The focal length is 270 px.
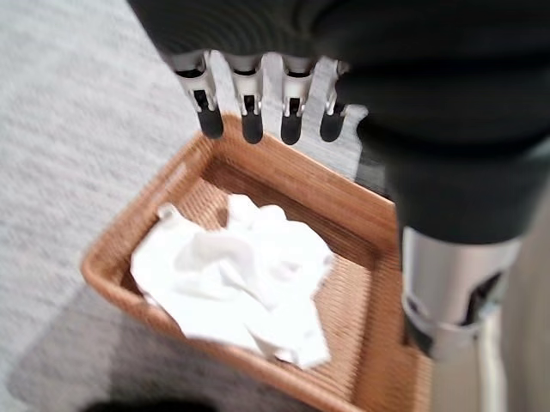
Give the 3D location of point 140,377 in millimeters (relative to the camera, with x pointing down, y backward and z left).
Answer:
(245, -421, 220)

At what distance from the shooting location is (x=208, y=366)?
18.00 inches

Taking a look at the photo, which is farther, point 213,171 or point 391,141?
point 213,171

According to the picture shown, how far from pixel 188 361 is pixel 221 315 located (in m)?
0.213

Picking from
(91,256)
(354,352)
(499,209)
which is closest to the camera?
(499,209)

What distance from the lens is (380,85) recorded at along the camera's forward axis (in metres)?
0.061

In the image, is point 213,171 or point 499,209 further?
point 213,171

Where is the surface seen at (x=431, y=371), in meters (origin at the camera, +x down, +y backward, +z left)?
(0.188, -0.335, -0.188)

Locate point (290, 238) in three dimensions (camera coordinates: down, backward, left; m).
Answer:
(0.024, -0.371, -0.013)

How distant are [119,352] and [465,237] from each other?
0.510 m

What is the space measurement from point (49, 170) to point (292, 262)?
0.515 metres

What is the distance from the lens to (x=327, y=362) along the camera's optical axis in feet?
1.260

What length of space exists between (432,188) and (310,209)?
0.417 m

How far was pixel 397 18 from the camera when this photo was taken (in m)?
0.052

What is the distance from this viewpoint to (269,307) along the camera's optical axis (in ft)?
1.092

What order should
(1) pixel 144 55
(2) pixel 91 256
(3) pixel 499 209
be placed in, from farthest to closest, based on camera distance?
(1) pixel 144 55, (2) pixel 91 256, (3) pixel 499 209

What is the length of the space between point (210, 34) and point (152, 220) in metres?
0.335

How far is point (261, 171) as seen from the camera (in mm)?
461

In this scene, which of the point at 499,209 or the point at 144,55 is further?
the point at 144,55

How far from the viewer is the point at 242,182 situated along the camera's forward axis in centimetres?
47.6

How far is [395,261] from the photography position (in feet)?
1.525

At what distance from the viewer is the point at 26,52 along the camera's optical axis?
62.8cm

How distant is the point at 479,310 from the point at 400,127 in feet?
0.224
